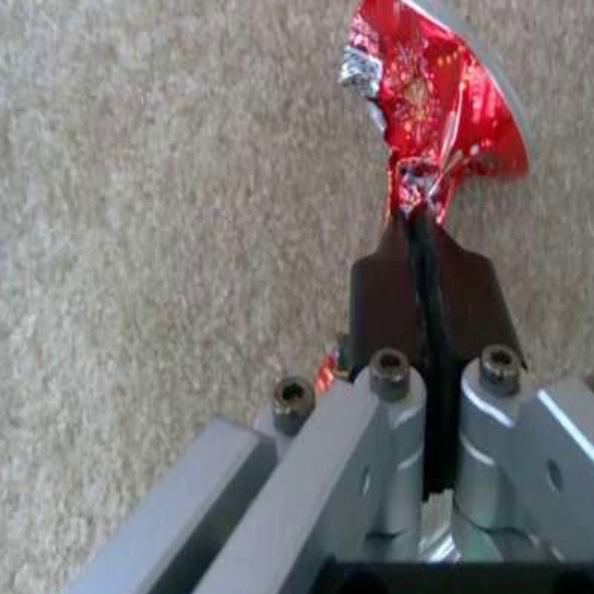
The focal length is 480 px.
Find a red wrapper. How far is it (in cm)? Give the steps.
Location: (446, 105)
Edge pixels: (373, 115), (501, 70)
Apparent size = sqrt((501 - 373)^2 + (115 - 70)^2) = 136 px
Actual size ≈ 3.7 cm
Distance = focal length * actual size / apparent size = 480 * 3.7 / 136 = 13.1 cm
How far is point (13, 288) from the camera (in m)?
0.179
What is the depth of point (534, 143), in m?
0.148
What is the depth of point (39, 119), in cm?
18.1
